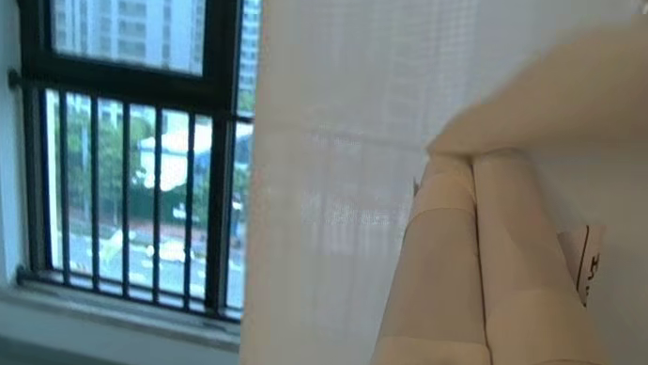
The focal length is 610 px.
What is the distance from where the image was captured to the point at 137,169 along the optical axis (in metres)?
2.309

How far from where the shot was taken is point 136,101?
2.244 meters

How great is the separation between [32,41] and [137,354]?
117.5 centimetres

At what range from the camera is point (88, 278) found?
97.55 inches

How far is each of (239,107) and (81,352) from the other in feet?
3.708

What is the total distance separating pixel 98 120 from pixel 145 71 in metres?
0.267

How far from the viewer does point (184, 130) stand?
87.32 inches

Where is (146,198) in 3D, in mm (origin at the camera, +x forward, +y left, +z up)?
(2327, 627, -64)

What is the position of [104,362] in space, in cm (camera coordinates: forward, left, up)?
(240.8, 81.2, -68.4)

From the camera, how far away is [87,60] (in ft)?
7.439

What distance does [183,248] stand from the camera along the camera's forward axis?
2.337 m

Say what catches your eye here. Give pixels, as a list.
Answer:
- small label [589,266]

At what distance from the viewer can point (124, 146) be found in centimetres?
230.1

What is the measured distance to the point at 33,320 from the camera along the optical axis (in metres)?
2.454
